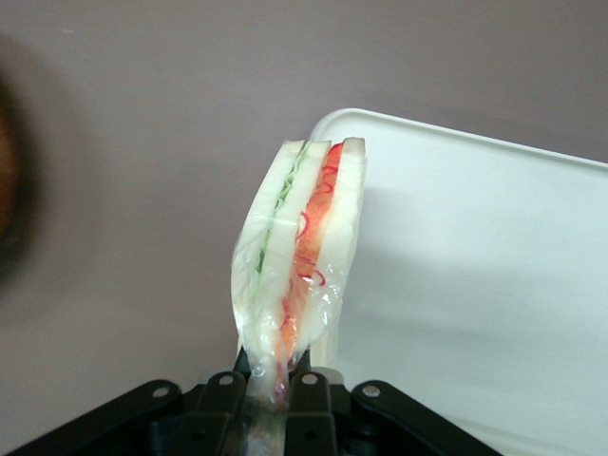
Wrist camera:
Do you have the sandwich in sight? yes
